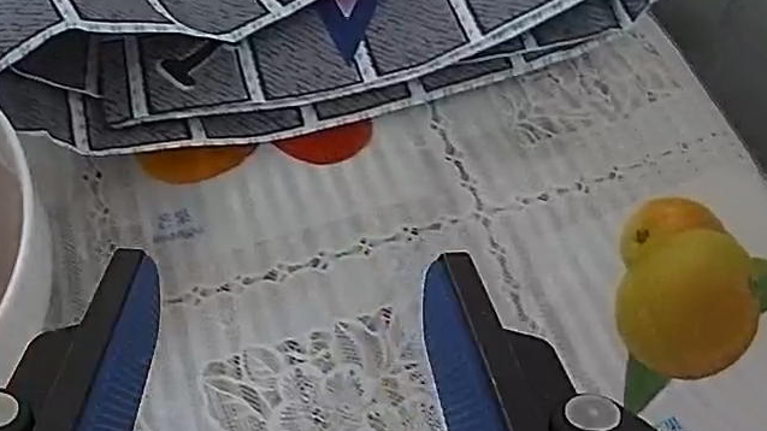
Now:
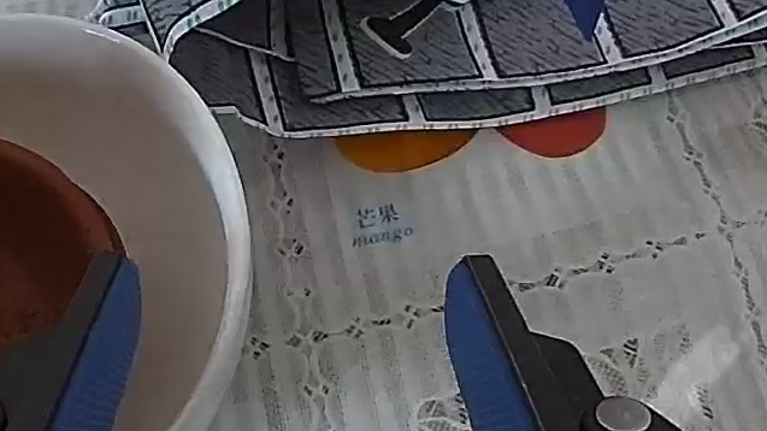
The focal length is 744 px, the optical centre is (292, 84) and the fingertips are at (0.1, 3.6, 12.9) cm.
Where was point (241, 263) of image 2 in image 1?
[29, 252]
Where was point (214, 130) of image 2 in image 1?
[14, 142]
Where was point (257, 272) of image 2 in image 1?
[70, 265]
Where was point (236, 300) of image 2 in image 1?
[22, 282]
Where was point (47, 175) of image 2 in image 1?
out of view
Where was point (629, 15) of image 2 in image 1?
[386, 40]
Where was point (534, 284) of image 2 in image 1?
[300, 266]
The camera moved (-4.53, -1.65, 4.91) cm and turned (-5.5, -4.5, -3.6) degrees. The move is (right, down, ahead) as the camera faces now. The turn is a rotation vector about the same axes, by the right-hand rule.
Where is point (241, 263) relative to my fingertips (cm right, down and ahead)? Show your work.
Match in image 1: (29, 252)
Lens distortion: too large to triangulate
Estimated depth ≈ 13.3 cm
Right of the camera = (x - centre x) × depth / focal length = (241 - 292) × 13.3 / 744 = -0.9 cm
Down from the camera = (y - centre y) × depth / focal length = (263 - 84) × 13.3 / 744 = 3.2 cm
From the fingertips = (right, down, depth) - fingertips = (-0.9, 3.2, 13.3) - (0.1, 3.6, 12.9) = (-1.0, -0.4, 0.4) cm
Between the fingers? yes
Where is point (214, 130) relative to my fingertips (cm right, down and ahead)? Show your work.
Match in image 1: (14, 142)
Lens distortion: too large to triangulate
Estimated depth ≈ 14.9 cm
Right of the camera = (x - centre x) × depth / focal length = (214 - 292) × 14.9 / 744 = -1.6 cm
Down from the camera = (y - centre y) × depth / focal length = (130 - 84) × 14.9 / 744 = 0.9 cm
From the fingertips = (right, down, depth) - fingertips = (-1.6, 0.9, 14.9) - (0.1, 3.6, 12.9) = (-1.7, -2.7, 2.0) cm
Between the fingers? no
